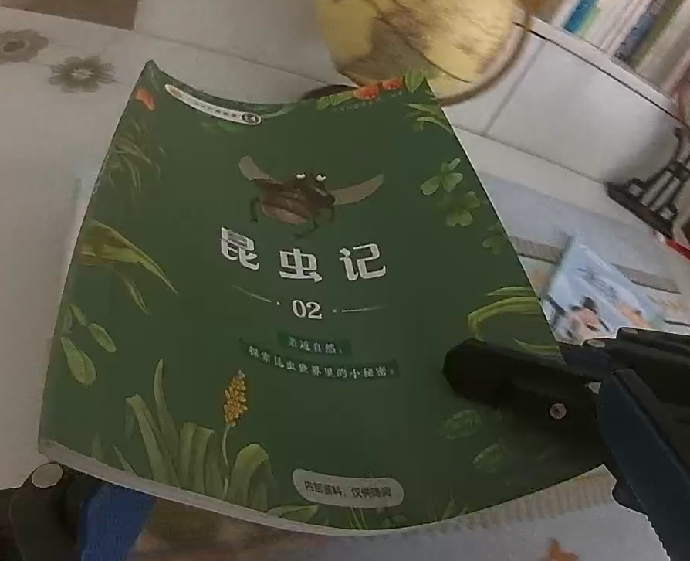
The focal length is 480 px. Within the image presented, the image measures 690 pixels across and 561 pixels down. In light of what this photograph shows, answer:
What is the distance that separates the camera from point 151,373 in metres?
0.104

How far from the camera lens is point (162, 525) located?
0.724 feet

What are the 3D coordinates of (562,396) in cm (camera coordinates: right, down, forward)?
(6.0, 3.4, 12.1)

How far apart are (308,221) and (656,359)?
146 millimetres

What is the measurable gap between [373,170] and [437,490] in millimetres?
141

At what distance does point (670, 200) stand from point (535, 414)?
0.742m

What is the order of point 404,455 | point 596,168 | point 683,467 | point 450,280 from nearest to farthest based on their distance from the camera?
point 683,467, point 404,455, point 450,280, point 596,168

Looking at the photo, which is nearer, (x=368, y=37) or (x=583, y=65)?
(x=368, y=37)

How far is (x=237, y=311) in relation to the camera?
0.139m

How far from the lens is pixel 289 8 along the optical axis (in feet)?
1.581

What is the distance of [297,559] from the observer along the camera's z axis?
23.5cm

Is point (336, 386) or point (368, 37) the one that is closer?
point (336, 386)

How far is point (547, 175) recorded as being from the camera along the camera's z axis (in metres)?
0.634

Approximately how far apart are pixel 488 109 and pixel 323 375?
0.569 m

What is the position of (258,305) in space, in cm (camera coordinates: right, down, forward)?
(-2.7, 0.8, 14.6)

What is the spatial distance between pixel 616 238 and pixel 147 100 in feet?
2.063

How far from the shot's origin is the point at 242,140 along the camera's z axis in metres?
0.210

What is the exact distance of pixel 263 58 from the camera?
0.530 m

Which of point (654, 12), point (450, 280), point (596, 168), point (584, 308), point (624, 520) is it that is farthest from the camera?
point (596, 168)

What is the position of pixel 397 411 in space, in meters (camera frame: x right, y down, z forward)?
(0.016, 0.041, 0.144)

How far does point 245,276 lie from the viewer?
152 millimetres

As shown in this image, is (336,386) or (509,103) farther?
(509,103)

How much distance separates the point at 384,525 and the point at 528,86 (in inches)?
24.01
